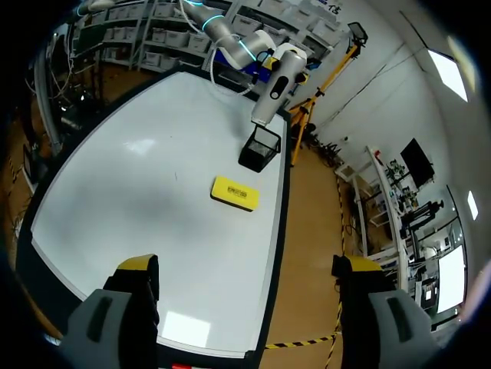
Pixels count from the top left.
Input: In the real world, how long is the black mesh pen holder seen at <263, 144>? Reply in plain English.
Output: I'd put the black mesh pen holder seen at <263, 144> at 11.8 cm.
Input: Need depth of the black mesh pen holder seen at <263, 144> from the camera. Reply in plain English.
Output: 37.6 cm, roughly.
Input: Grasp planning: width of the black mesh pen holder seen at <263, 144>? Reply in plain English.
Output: I'd put it at 7.6 cm.
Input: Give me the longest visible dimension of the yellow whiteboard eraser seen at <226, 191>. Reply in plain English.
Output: Probably 10.7 cm.
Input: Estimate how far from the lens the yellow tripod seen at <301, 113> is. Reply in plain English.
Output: Somewhere near 175.5 cm.
